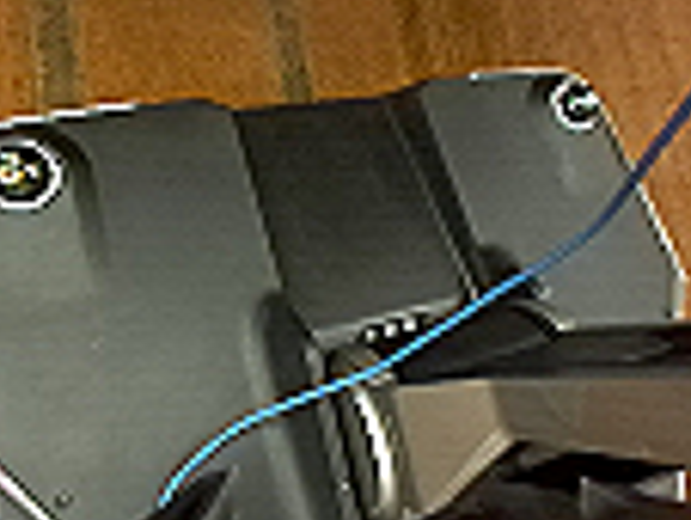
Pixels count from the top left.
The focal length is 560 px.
Give me the direct distance from the surface at <94, 162> to the surface at <498, 52>. Give it in millimeters. 771 millimeters.
Now determine: the surface at <412, 419> or the surface at <94, 162>, which is farther from the camera? The surface at <94, 162>.
Please give distance of the surface at <412, 419> from the surface at <394, 388>. Give it in millimeters. 24 millimeters.
